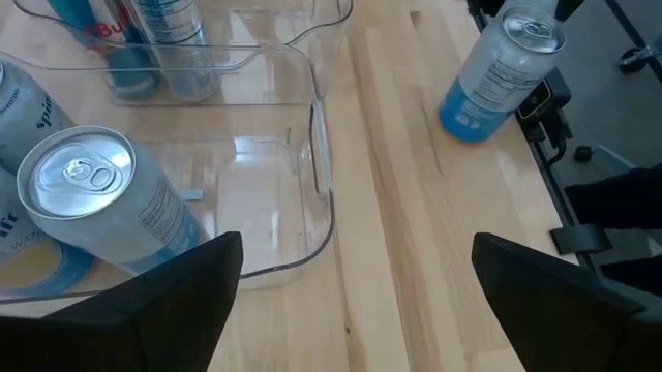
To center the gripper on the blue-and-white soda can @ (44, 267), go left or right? Left.
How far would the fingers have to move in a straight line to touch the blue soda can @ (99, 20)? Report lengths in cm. 29 cm.
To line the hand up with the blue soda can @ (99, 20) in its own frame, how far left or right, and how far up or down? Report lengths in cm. Left 19 cm, then up 9 cm.
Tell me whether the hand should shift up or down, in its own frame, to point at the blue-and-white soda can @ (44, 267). Down.
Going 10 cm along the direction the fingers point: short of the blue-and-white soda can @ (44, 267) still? No.
